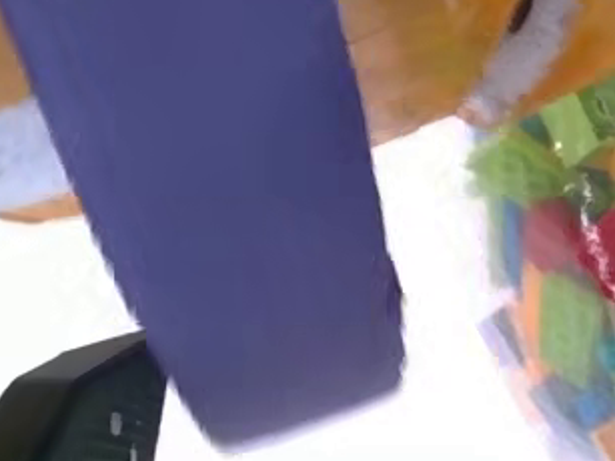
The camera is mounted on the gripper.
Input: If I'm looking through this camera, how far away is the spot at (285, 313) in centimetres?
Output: 8.6
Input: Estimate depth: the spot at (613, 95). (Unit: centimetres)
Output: 31.8
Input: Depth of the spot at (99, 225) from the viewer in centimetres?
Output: 7.6
